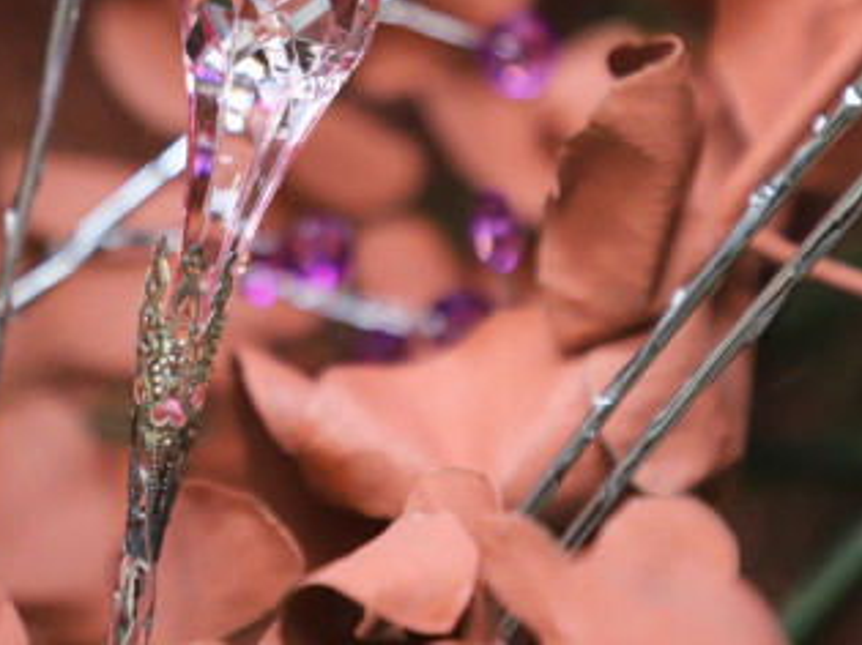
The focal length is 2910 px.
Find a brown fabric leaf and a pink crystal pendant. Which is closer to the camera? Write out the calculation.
Brown fabric leaf: pixel (619, 198), depth ≈ 34.8 cm
Pink crystal pendant: pixel (275, 17), depth ≈ 29.1 cm
Comparison: 29.1 < 34.8
Closer: pink crystal pendant
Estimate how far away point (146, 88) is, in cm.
45.7
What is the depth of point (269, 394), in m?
0.353
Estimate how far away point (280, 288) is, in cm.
40.5
